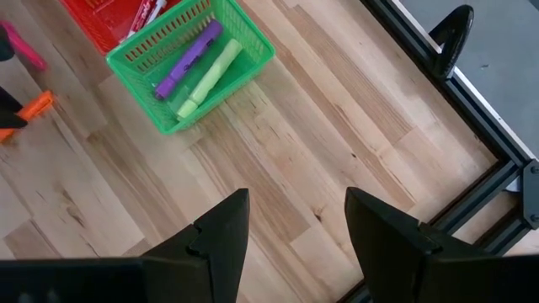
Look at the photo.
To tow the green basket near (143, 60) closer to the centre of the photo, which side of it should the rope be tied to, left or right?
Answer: right
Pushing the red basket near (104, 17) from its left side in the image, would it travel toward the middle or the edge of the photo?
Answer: the middle
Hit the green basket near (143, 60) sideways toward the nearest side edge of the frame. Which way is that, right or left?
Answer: left
